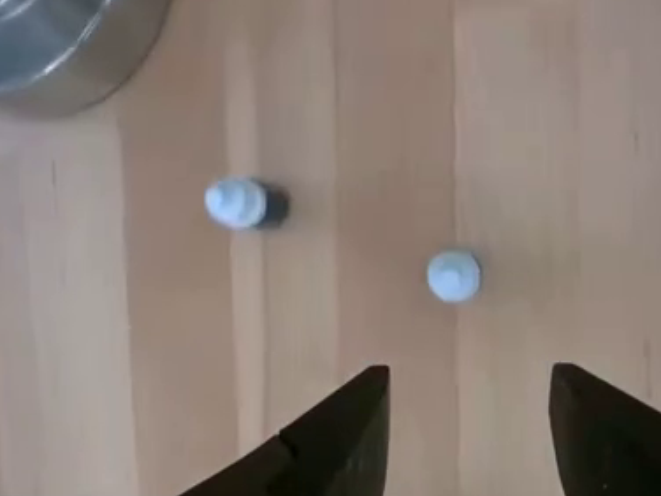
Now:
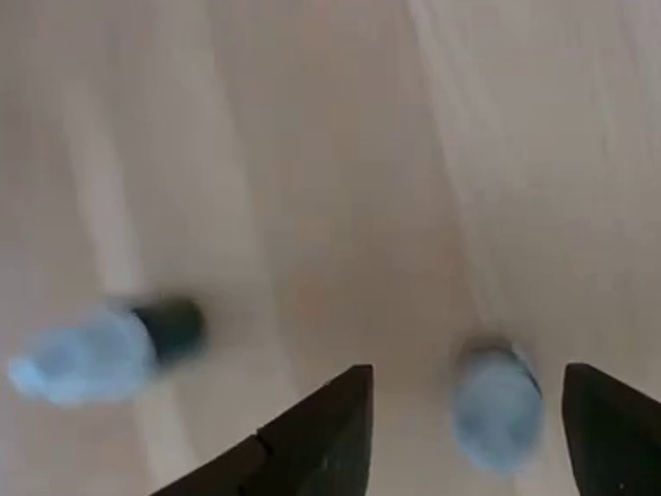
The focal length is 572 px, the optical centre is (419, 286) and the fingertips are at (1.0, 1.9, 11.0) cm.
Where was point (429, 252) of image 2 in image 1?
[435, 192]
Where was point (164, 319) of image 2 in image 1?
[271, 195]
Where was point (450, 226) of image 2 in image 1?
[450, 178]
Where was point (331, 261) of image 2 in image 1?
[376, 185]
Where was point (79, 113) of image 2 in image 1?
[238, 57]
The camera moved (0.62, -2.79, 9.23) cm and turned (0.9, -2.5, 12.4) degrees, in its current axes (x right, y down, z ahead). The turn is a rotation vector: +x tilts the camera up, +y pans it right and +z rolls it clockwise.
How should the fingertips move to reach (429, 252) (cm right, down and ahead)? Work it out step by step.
In image 1: (435, 192)
Lens distortion: small
With the camera's turn undone = (435, 192) rotated by (-0.9, 2.5, -12.4) degrees = (440, 197)
Disparity in y = 197 - 252 = -55 px
Pixels from centre = 197 - 286 = -89 px
Depth = (focal length * move down - pixels from centre * move ahead) / disparity = (572 * (-2.79) - (-89) * 9.23) / (-55) = (-1595.88 - (-821.47)) / (-55) = -774.41 / (-55) = 14.1 cm
Right of the camera = (x - centre x) * depth / focal length = (429 - 419) * 14.1 / 572 = 0.2 cm
Down from the camera = (y - centre y) * depth / focal length = (252 - 286) * 14.1 / 572 = -0.8 cm
From the fingertips = (right, down, depth) - fingertips = (0.2, -0.8, 14.1) - (1.0, 1.9, 11.0) = (-0.8, -2.7, 3.1) cm
Would the fingertips close on that exact spot? no
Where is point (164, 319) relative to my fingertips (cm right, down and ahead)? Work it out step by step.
In image 1: (271, 195)
Lens distortion: small
With the camera's turn undone = (271, 195) rotated by (-0.9, 2.5, -12.4) degrees = (283, 236)
Disparity in x = 283 - 164 = 119 px
Pixels from centre = 283 - 419 = -136 px
Depth = (focal length * move right - pixels from centre * move ahead) / disparity = (572 * 0.62 - (-136) * 9.23) / 119 = (354.64 - (-1255.28)) / 119 = 1609.92 / 119 = 13.5 cm
Right of the camera = (x - centre x) * depth / focal length = (164 - 419) * 13.5 / 572 = -6.0 cm
Down from the camera = (y - centre y) * depth / focal length = (319 - 286) * 13.5 / 572 = 0.8 cm
From the fingertips = (right, down, depth) - fingertips = (-6.0, 0.8, 13.5) - (1.0, 1.9, 11.0) = (-7.0, -1.1, 2.5) cm
Would the fingertips close on that exact spot? no
